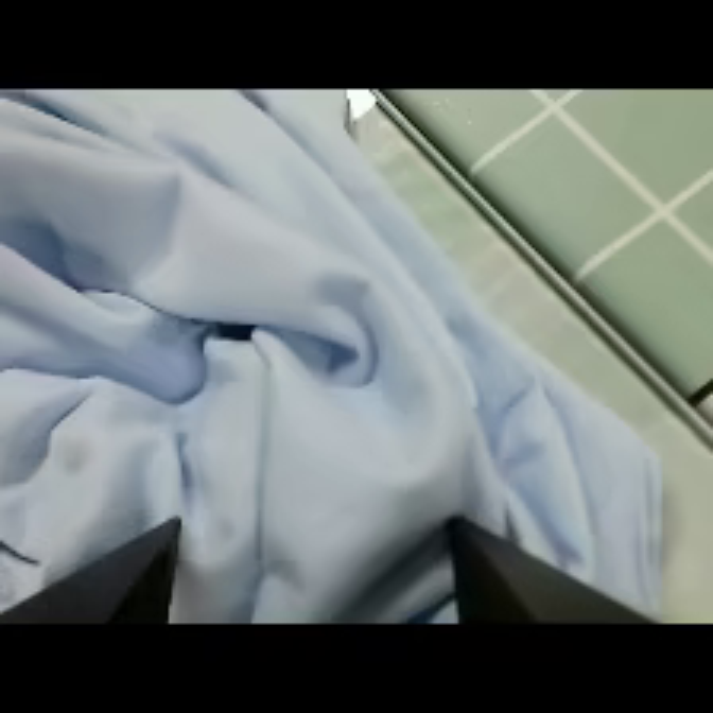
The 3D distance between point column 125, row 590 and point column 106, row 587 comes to 0.4 centimeters.
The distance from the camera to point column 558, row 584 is 15.0 centimeters.
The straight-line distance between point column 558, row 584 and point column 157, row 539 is 9.3 centimeters.
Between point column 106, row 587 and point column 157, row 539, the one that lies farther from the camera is point column 157, row 539.
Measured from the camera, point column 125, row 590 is 14.9 centimeters away.
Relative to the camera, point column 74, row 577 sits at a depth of 15.1 centimeters.
